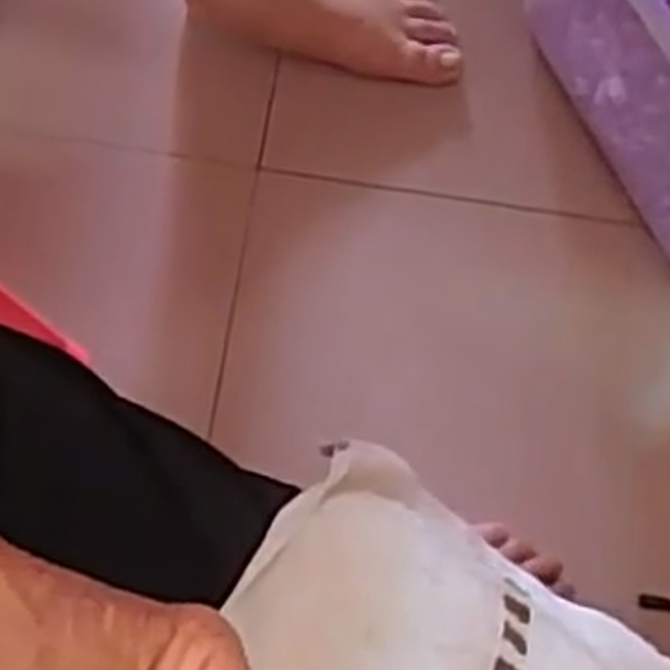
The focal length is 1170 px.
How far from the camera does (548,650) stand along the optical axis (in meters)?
0.402

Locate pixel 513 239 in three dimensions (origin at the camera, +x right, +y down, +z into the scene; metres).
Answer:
(0.136, -0.073, 0.899)

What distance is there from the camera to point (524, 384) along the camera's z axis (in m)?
0.908

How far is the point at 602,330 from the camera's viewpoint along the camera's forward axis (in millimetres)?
892

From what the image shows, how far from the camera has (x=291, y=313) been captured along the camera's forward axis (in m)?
0.919

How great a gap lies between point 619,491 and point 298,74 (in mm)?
396

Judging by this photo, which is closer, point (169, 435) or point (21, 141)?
point (169, 435)

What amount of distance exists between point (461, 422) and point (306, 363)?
128 mm

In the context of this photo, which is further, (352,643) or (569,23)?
(569,23)

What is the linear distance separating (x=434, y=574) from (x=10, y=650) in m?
0.182

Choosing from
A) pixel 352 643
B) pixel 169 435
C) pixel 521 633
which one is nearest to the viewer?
pixel 352 643

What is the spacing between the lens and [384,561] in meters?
0.402

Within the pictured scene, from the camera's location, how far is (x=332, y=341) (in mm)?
920

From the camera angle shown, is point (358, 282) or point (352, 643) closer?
point (352, 643)

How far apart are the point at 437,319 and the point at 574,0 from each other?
0.875 ft

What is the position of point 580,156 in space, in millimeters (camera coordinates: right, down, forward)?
(188, -137, 896)

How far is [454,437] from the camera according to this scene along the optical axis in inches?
35.97

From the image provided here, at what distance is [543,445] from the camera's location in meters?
0.905

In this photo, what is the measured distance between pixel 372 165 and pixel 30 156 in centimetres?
26.6

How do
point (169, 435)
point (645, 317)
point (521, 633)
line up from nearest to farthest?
point (521, 633)
point (169, 435)
point (645, 317)

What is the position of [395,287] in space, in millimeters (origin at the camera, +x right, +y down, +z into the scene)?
(47, -37, 912)

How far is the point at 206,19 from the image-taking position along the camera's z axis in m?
0.860

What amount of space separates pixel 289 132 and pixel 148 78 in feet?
0.397
